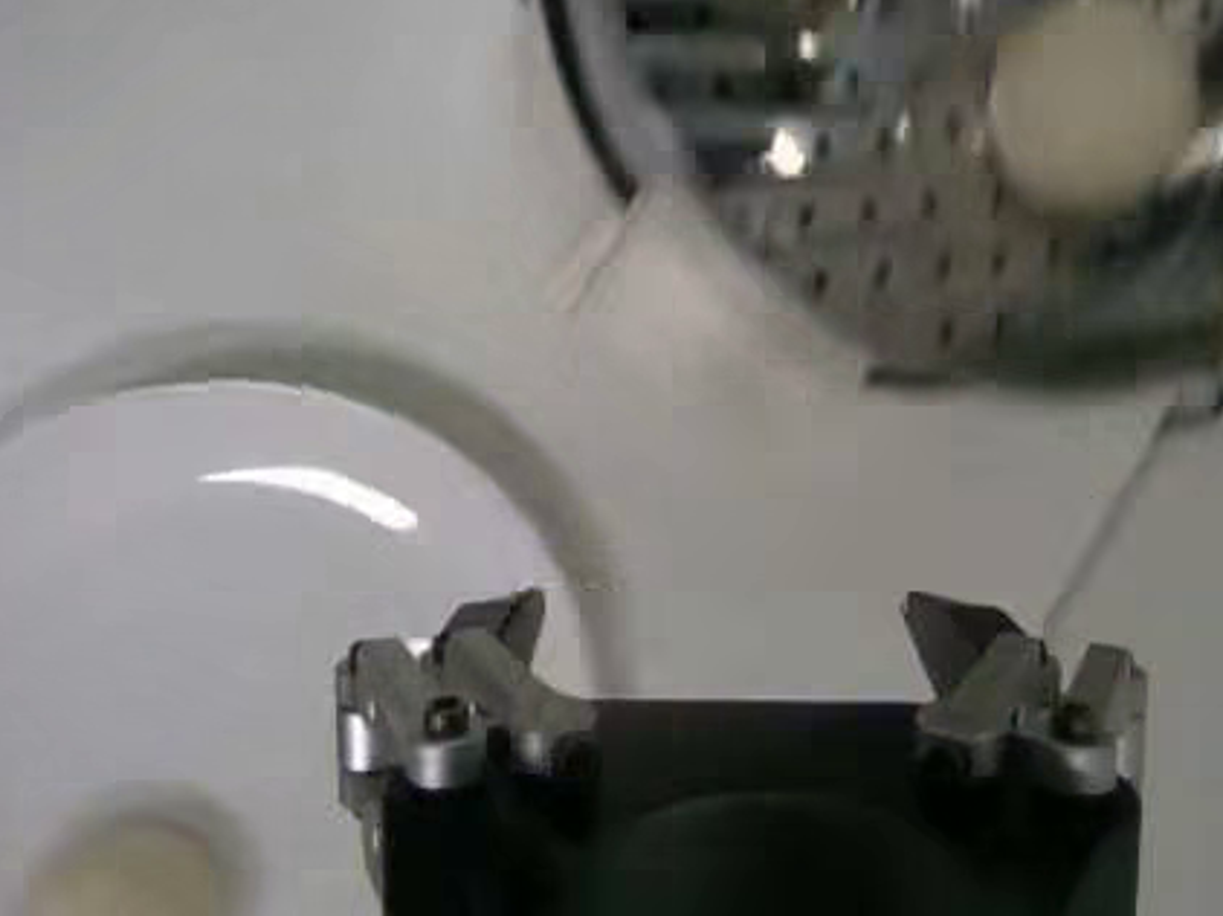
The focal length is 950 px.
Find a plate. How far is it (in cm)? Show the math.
Location: (114, 598)
Edges: (175, 389), (175, 824)
Size in the image = 824 - 389 = 435 px
Actual size ~ 19.5 cm
Distance = focal length * actual size / size in the image = 950 * 19.5 / 435 = 42.6 cm
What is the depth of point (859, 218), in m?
0.340
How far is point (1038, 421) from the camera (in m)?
0.535
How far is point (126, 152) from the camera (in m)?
0.403
